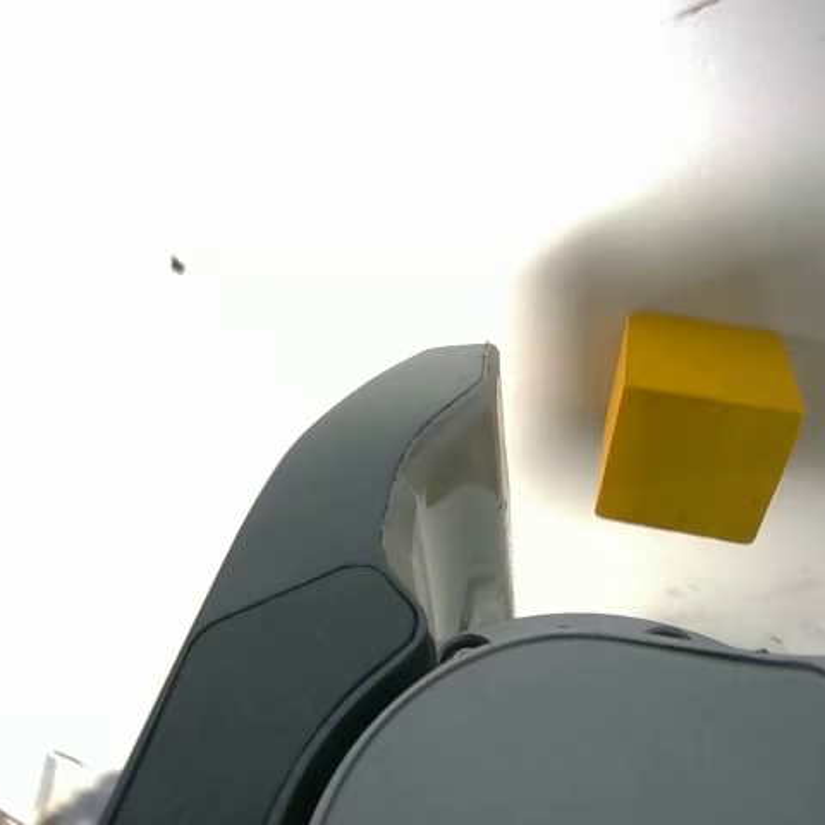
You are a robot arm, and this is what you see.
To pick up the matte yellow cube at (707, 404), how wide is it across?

Looks like 4.1 cm.

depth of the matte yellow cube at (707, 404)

Around 14.8 cm.

